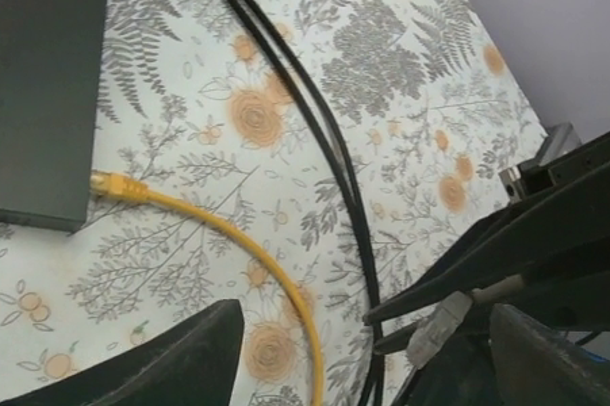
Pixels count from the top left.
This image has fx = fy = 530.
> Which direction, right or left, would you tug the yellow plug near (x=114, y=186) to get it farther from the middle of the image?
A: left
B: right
A
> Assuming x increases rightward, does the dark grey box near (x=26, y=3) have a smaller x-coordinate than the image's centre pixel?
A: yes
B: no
A
